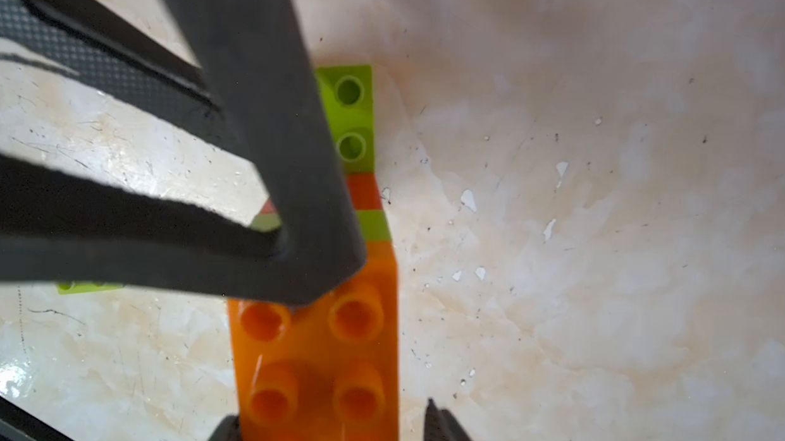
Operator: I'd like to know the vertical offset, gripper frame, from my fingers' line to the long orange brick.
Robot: 1.4 cm up
